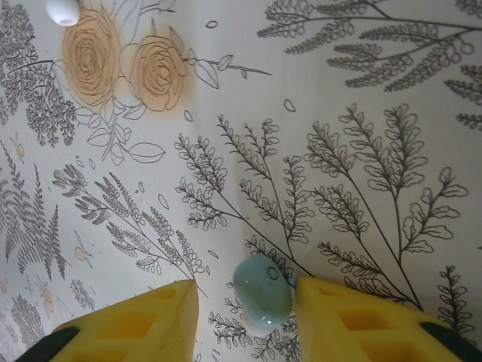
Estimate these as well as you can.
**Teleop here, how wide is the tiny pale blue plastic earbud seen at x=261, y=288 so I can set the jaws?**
1.6 cm

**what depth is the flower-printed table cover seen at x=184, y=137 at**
10.6 cm

